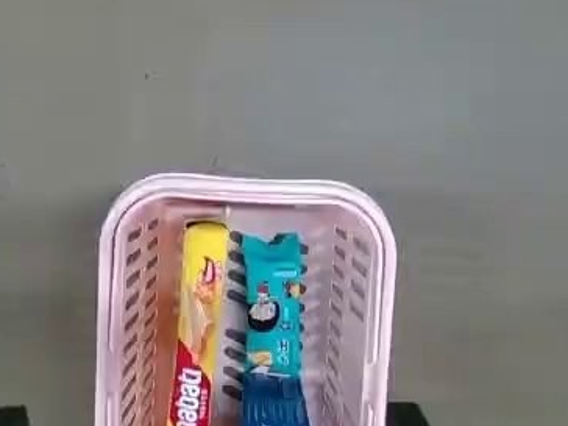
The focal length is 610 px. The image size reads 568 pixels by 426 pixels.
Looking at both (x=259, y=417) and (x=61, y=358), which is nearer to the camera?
(x=259, y=417)

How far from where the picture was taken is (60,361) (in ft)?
1.827

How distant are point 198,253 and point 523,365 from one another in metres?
0.336

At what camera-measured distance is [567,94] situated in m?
0.561

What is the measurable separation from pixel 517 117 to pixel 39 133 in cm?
43.5

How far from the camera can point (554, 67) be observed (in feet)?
1.829

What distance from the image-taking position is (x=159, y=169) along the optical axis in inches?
21.42

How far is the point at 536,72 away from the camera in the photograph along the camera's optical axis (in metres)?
0.557

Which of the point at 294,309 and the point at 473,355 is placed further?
the point at 473,355

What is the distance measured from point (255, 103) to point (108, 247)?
8.29 inches

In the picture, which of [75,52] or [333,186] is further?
[75,52]

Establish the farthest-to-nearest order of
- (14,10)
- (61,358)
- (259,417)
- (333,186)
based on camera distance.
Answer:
1. (61,358)
2. (14,10)
3. (259,417)
4. (333,186)

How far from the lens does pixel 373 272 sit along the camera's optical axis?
0.419m

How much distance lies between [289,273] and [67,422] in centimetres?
25.7

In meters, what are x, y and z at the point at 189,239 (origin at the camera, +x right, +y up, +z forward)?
(-0.072, -0.020, 0.457)

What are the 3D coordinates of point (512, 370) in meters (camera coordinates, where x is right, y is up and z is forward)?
(0.214, -0.148, 0.586)

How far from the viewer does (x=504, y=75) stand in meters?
0.555

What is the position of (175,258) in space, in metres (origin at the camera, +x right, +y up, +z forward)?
(-0.099, -0.041, 0.548)

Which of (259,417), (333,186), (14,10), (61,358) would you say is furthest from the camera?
(61,358)

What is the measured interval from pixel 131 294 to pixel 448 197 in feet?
0.982

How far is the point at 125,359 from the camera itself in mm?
440

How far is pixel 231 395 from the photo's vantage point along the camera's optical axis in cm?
57.2

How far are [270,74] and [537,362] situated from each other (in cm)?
36.8
